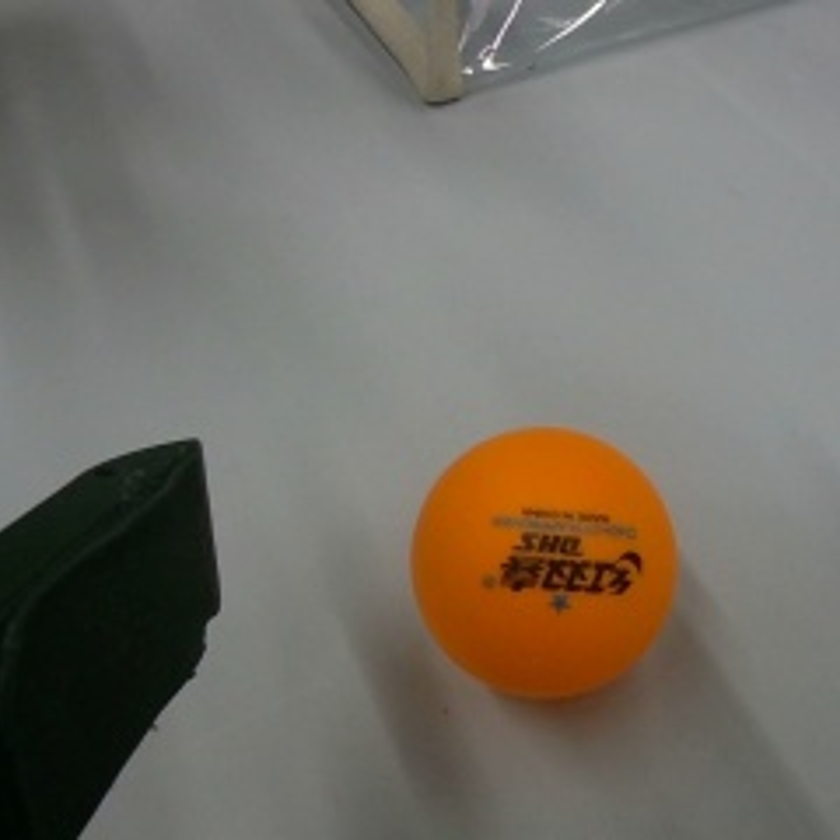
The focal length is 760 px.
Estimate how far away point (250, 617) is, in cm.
13.3
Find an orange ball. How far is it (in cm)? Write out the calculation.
Pixel: (547, 551)
Edge pixels: (544, 428), (544, 698)
Size in the image = 698 − 428 = 270 px
Real size ≈ 3.7 cm
Depth = focal length × real size / size in the image = 760 × 3.7 / 270 = 10.4 cm
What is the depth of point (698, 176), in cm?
19.9
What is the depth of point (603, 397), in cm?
16.0
